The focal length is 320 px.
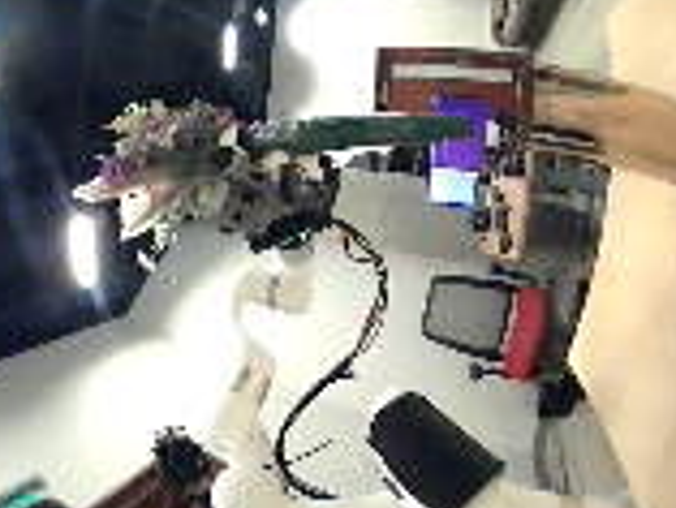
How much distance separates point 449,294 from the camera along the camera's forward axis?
2.120 metres

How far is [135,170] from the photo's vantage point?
0.371 metres

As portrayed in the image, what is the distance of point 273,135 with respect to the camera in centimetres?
36.6

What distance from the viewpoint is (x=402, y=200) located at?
265.6 centimetres

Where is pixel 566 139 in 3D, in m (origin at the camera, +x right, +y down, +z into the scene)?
(0.259, -0.122, 0.319)

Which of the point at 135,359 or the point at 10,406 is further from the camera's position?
the point at 135,359

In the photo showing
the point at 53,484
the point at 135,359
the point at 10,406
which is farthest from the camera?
the point at 135,359

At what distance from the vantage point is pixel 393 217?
8.739 ft

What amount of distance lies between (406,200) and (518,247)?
1.388 metres

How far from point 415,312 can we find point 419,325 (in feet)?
0.345

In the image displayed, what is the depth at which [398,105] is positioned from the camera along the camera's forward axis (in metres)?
3.940

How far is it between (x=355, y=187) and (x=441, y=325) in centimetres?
130.7

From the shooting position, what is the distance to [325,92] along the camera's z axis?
12.979 ft

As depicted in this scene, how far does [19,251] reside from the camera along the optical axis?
66.78 inches

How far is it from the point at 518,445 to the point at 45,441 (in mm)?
2659

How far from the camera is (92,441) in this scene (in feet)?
3.909

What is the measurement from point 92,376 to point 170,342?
587 mm

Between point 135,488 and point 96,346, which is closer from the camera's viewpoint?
point 135,488

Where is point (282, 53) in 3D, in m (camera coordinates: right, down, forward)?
(-0.669, -2.712, 3.934)

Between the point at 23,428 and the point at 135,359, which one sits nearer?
the point at 23,428

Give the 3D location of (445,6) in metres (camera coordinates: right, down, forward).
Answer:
(1.464, -3.016, 3.395)

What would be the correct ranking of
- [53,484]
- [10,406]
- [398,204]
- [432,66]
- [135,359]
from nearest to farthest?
[53,484]
[10,406]
[135,359]
[398,204]
[432,66]

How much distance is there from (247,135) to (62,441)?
1.811m
